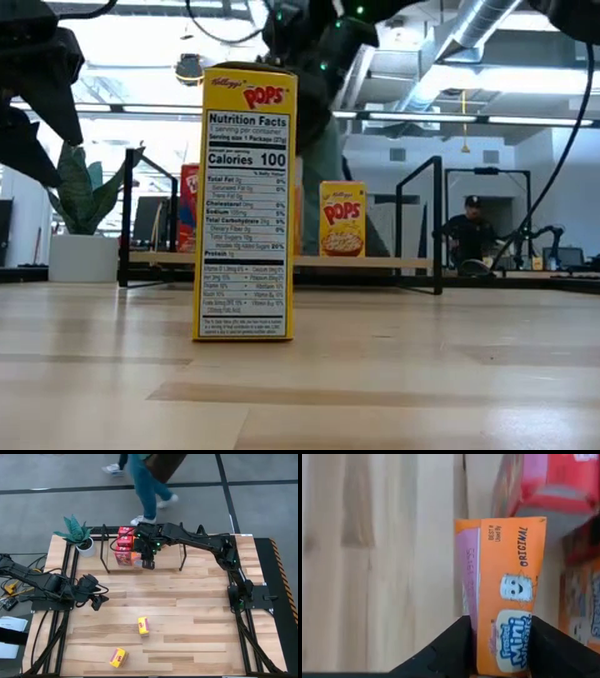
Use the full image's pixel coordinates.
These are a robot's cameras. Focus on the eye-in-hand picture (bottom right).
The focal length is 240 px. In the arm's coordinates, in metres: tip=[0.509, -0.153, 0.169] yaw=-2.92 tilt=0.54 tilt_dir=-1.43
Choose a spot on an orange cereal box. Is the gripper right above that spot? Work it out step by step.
Orange cereal box: pixel (502, 599)
Going straight down, the gripper lands at: (497, 626)
Error right in the picture ≈ -0.001 m
Error up in the picture ≈ 0.009 m
Picture right, in the arm's axes = (cos(yaw), sin(yaw)) = (cos(-2.92), sin(-2.92)) = (-0.976, -0.220)
Picture up, in the arm's axes = (-sin(yaw), cos(yaw)) = (0.220, -0.976)
Move = error right × picture right + error up × picture up = -0.001 × (-0.976, -0.220) + 0.009 × (0.220, -0.976) = (0.003, -0.009) m
New position = tip + move = (0.509, -0.153) + (0.003, -0.009) = (0.512, -0.162) m
Distance to move = √(0.003² + (-0.009)²) = 0.009 m
Lined up (within 0.02 m)? 0.009 < 0.02, so yes
